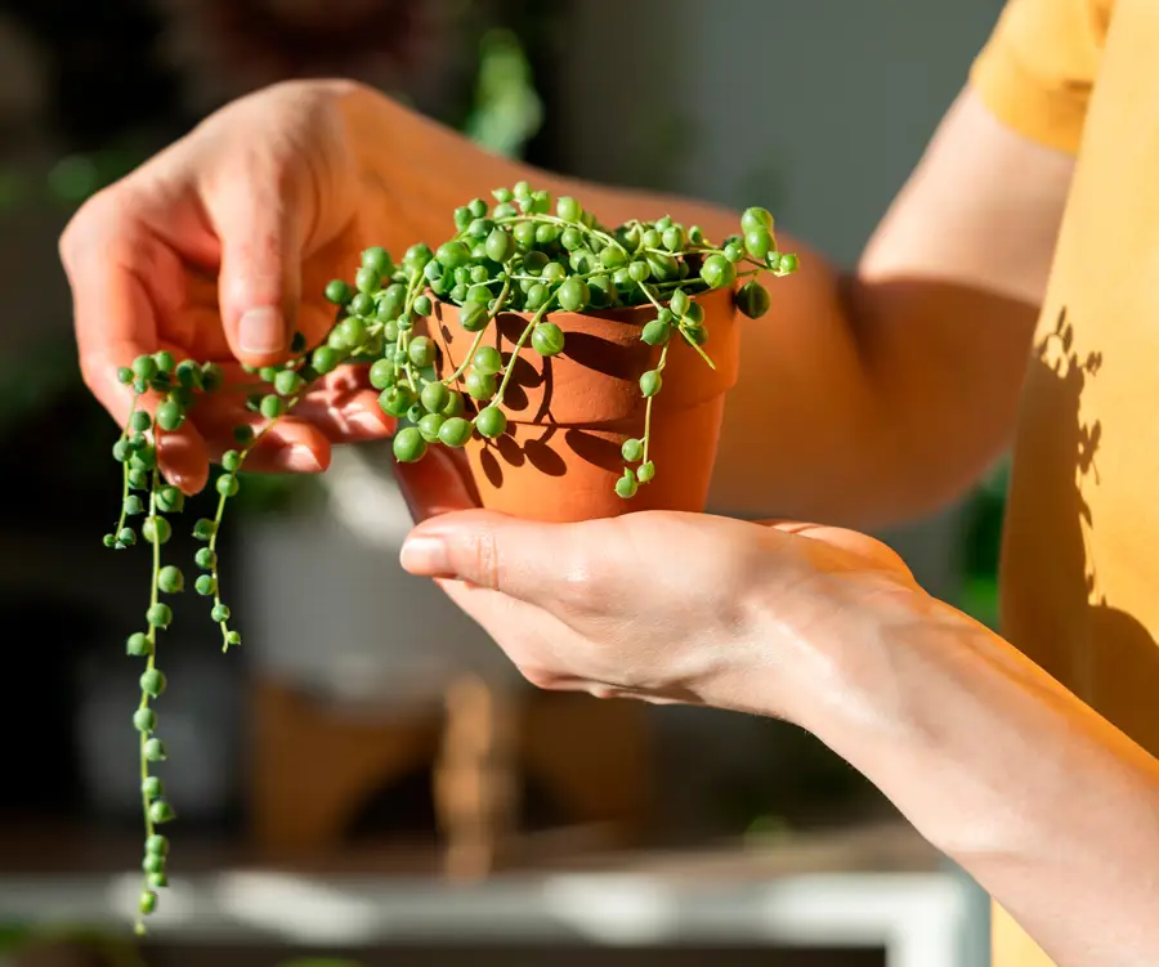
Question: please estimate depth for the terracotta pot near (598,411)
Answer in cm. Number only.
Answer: 53.1

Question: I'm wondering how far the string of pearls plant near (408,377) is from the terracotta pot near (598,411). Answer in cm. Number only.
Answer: 5.0

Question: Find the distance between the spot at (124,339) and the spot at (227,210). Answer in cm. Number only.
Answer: 4.7

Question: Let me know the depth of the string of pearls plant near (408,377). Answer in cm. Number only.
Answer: 53.5

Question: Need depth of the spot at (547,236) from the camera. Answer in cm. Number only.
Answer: 53.3

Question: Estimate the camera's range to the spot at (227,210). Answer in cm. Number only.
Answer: 58.4

